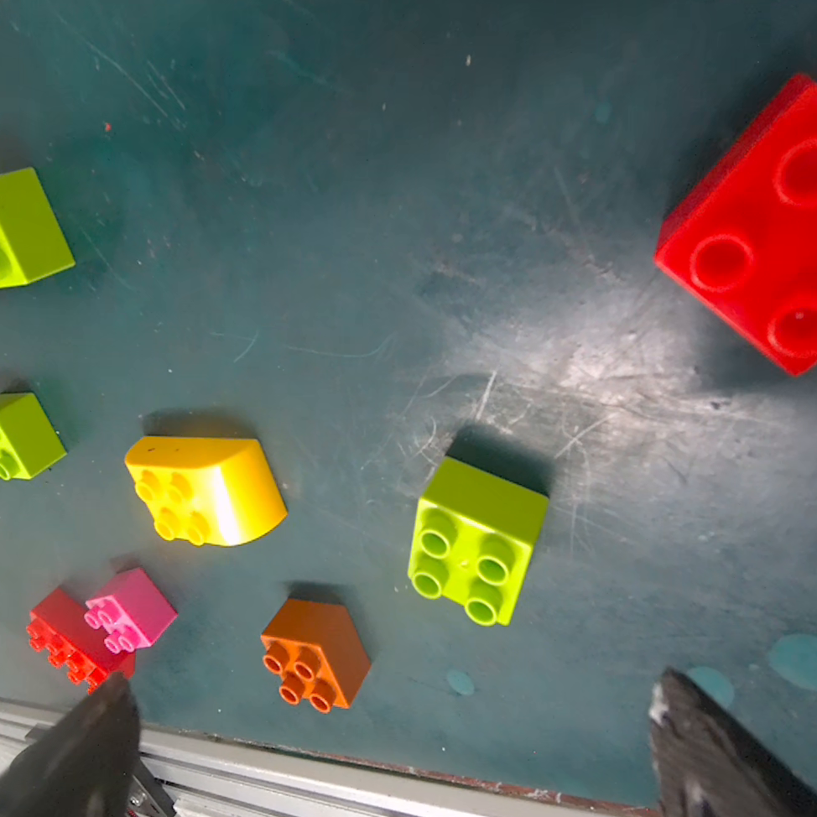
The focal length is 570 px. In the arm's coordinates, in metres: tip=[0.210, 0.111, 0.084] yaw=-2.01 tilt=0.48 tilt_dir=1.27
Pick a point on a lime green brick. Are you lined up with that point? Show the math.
Lime green brick: pixel (482, 517)
Going straight down, the gripper lands at: (512, 459)
Error right in the picture ~ -0.002 m
Error up in the picture ~ -0.009 m
Picture right, in the arm's axes = (cos(yaw), sin(yaw)) = (cos(-2.01), sin(-2.01)) = (-0.425, -0.905)
Picture up, in the arm's axes = (-sin(yaw), cos(yaw)) = (0.905, -0.425)
Move = error right * picture right + error up * picture up = -0.002 * (-0.425, -0.905) + (-0.009) * (0.905, -0.425) = (-0.007, 0.006) m
New position = tip + move = (0.210, 0.111) + (-0.007, 0.006) = (0.203, 0.117) m
Length of the move = sqrt((-0.007)**2 + 0.006**2) = 0.009 m
Lined up (within 0.02 m)? 0.009 < 0.02, so yes
